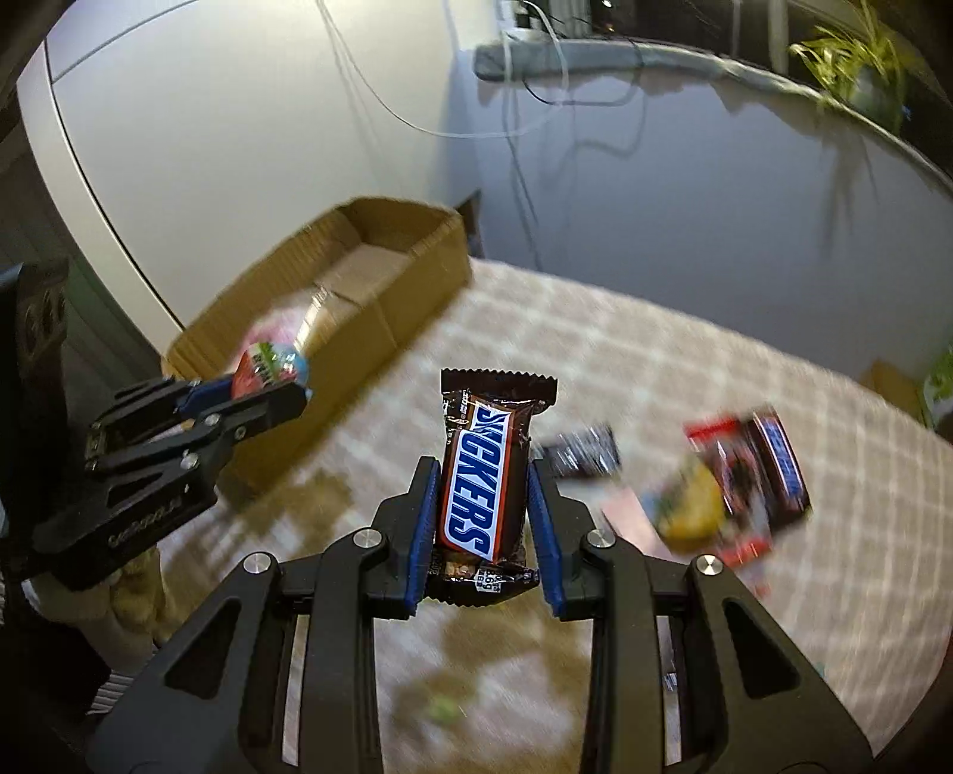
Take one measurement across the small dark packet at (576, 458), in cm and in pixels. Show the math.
Physical span ~ 2.7 cm
Endpoints: (570, 432), (581, 479)
Span in pixels = sqrt((581 - 570)**2 + (479 - 432)**2) = 48 px
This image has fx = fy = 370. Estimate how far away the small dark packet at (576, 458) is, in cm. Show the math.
Distance = focal length * physical span / span in pixels = 370 * 2.7 / 48 = 20.8 cm
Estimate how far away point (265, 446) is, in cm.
20.2
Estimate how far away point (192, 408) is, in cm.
13.8
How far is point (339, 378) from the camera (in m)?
0.235
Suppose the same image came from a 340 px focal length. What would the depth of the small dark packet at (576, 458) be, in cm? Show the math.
Distance = focal length * physical span / span in pixels = 340 * 2.7 / 48 = 19.1 cm
